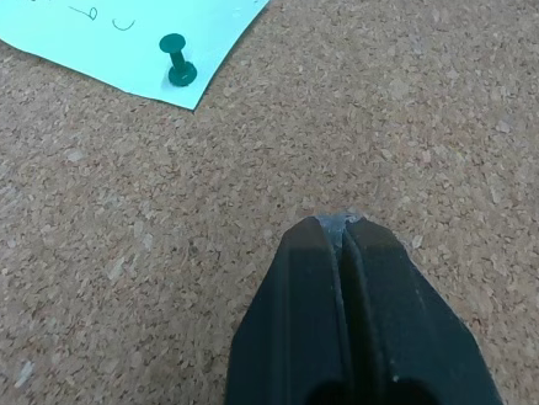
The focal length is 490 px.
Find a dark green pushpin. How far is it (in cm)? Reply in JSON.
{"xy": [172, 43], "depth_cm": 12.5}
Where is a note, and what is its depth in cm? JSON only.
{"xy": [83, 12], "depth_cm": 15.7}
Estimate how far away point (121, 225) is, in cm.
11.0
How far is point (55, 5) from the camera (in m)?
0.160
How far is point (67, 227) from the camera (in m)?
0.110
